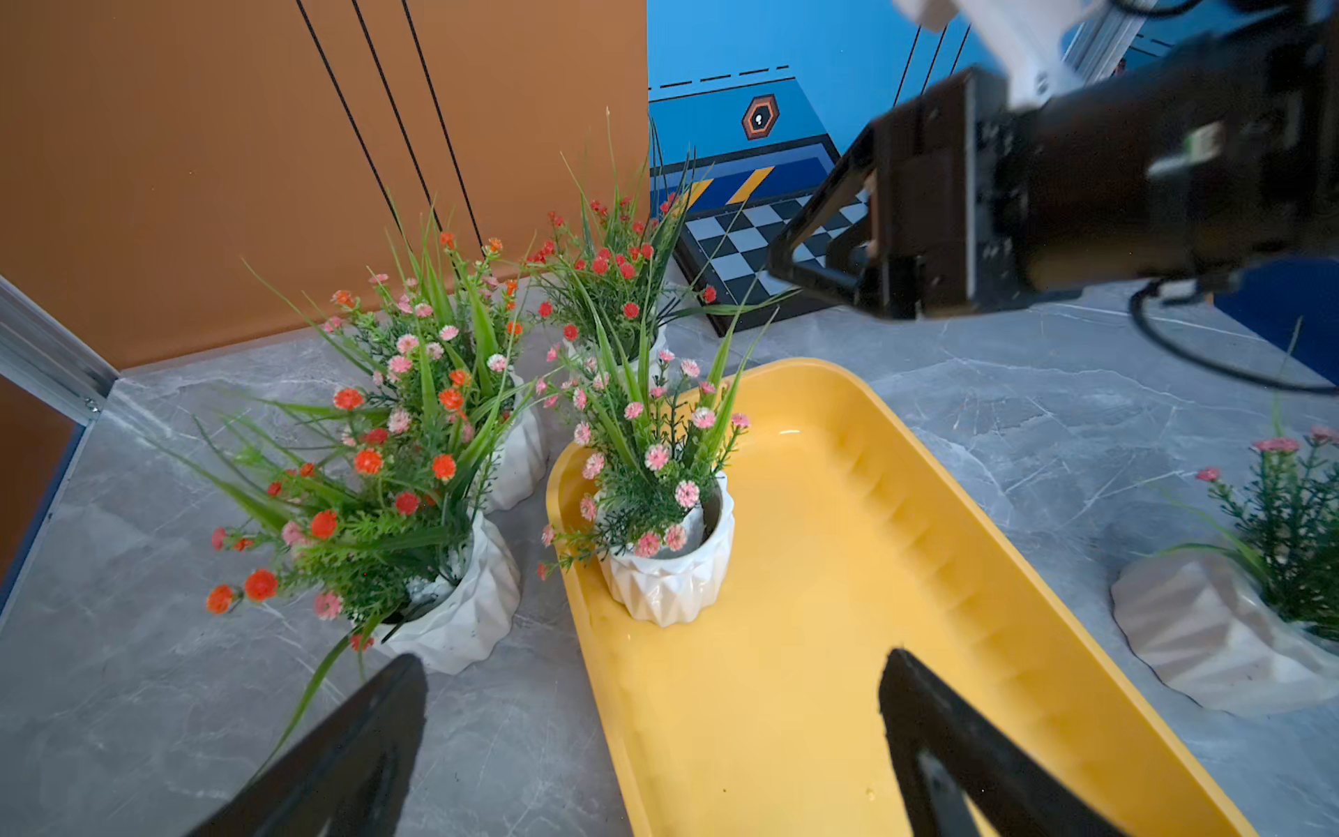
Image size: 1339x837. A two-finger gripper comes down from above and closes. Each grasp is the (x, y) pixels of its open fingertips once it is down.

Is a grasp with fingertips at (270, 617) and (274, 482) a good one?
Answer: No

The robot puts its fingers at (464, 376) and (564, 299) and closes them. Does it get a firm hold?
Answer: No

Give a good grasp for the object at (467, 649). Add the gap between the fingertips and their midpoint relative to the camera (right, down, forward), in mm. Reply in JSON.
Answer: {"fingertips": [[416, 430], [500, 471]], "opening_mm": 48, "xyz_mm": [-90, 17, 214]}

